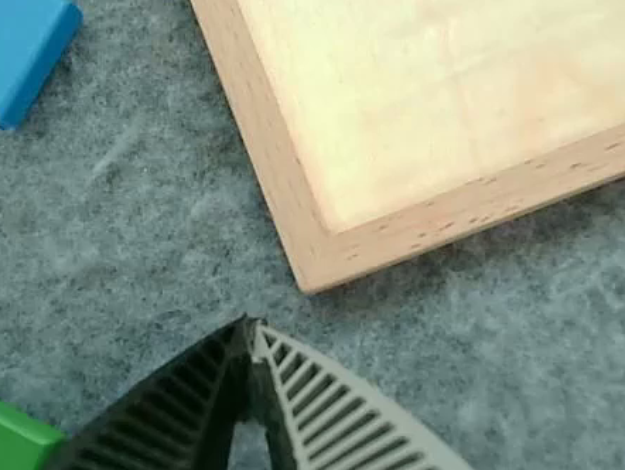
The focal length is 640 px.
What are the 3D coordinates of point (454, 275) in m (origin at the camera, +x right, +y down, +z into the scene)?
(0.030, 0.009, 0.136)

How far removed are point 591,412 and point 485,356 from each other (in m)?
0.022

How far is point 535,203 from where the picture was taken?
130mm

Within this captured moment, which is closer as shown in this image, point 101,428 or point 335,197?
point 101,428

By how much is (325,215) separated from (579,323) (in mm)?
55

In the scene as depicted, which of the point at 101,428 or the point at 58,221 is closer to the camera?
the point at 101,428

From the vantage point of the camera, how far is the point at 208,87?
0.149 metres

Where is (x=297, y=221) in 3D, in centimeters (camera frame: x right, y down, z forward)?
(-0.3, -0.3, 13.3)

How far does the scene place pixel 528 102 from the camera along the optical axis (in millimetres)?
138

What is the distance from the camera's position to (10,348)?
144 mm

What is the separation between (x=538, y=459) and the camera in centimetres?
12.8

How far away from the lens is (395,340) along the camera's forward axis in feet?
0.442

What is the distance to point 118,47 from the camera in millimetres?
154

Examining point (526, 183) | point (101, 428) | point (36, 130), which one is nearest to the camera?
point (101, 428)

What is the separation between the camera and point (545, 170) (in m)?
0.129

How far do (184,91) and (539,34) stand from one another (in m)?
0.080

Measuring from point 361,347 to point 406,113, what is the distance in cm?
5.2
